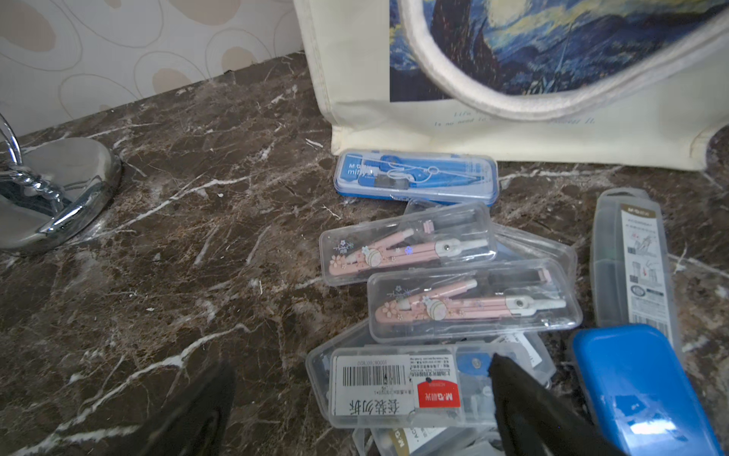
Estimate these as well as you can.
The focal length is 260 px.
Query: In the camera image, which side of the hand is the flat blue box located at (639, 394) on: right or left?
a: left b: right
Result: b
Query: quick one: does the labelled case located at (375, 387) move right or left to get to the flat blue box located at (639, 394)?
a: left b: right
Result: b
